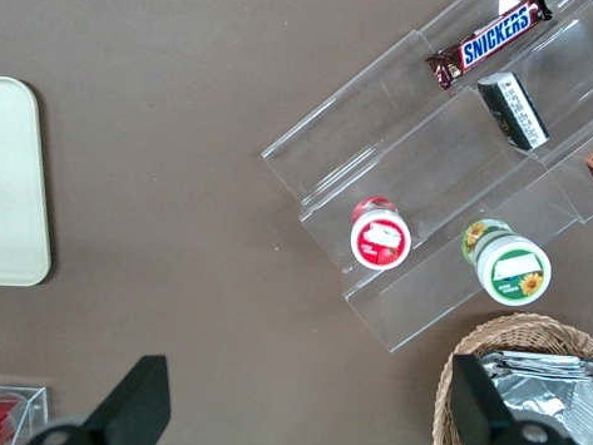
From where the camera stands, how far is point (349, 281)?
0.544m

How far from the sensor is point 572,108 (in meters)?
0.535

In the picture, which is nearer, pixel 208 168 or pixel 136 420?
pixel 136 420

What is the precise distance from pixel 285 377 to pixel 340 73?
0.392m

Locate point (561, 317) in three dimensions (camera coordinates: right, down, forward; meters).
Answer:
(0.330, 0.120, 0.606)

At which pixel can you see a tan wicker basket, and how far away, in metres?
(443, 423), 0.613 metres

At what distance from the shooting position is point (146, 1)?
55.4 cm

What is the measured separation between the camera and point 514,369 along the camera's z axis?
1.855 ft

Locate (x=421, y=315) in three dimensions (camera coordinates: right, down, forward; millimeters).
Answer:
(134, 100, 530)

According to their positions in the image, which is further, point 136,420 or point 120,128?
point 120,128

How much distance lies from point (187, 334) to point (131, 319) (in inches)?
2.87

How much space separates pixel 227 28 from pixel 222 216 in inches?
8.59

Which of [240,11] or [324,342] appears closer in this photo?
[240,11]

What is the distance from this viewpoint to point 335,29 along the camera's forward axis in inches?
21.41

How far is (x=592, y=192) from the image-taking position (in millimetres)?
458

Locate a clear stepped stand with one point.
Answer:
[436,159]

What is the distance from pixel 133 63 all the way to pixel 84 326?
0.336 metres

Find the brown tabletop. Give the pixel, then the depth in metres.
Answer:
(187,41), 0.561 metres

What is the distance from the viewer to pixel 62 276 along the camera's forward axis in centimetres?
65.5

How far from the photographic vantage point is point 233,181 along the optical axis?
0.602 m
